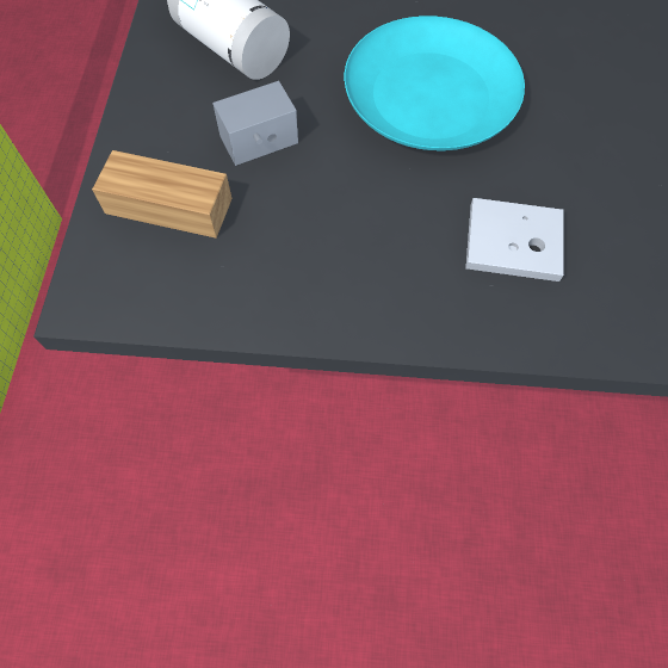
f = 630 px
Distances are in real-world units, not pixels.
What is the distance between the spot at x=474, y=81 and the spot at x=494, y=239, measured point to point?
About 19 cm.
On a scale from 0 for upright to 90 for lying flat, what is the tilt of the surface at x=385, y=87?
About 90 degrees.
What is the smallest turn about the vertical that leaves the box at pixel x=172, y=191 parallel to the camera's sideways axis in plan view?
About 14 degrees.
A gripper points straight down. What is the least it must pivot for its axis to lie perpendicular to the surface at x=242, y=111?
About 0 degrees.
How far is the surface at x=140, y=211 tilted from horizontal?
About 90 degrees.
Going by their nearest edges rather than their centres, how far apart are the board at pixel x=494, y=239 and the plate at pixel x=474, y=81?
About 5 cm.
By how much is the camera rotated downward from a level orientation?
About 65 degrees.
